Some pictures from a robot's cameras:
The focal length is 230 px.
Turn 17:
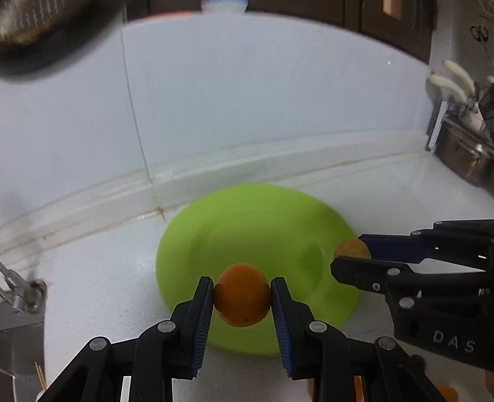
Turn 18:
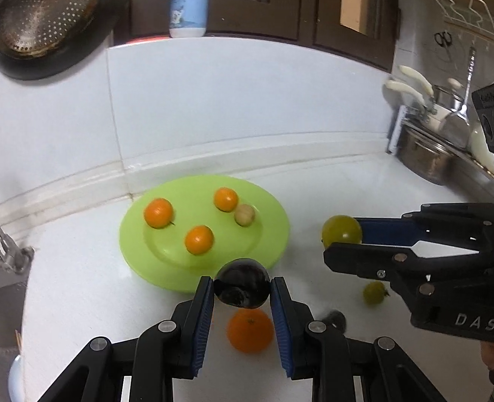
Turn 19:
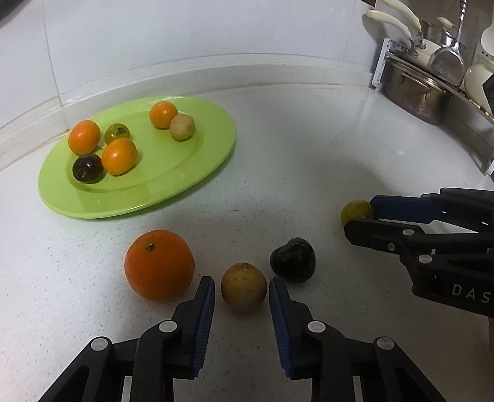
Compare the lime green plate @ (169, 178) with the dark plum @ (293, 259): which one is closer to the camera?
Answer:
the dark plum
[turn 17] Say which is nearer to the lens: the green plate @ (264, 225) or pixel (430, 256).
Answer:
pixel (430, 256)
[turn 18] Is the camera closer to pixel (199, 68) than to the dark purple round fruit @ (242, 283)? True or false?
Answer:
false
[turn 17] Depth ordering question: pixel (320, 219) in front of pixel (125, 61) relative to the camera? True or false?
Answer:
false
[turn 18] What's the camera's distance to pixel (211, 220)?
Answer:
310 mm
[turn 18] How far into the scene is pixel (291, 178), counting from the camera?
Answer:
426 mm
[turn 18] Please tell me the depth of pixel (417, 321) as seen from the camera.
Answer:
68 mm
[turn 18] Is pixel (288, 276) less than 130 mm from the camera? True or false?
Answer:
false
